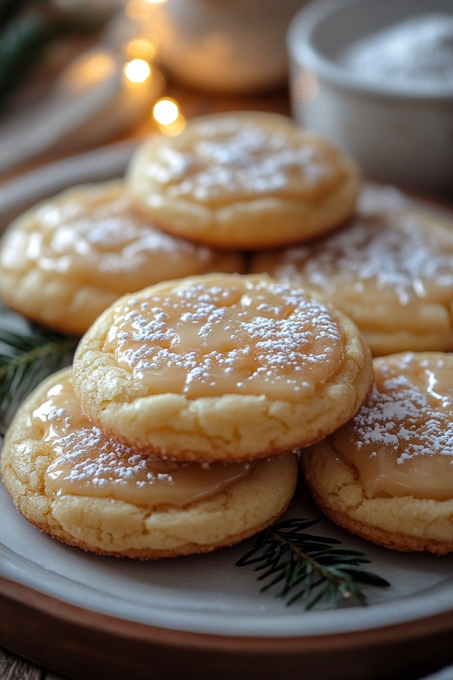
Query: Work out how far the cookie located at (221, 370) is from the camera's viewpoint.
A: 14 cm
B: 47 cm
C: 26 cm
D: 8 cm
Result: C: 26 cm
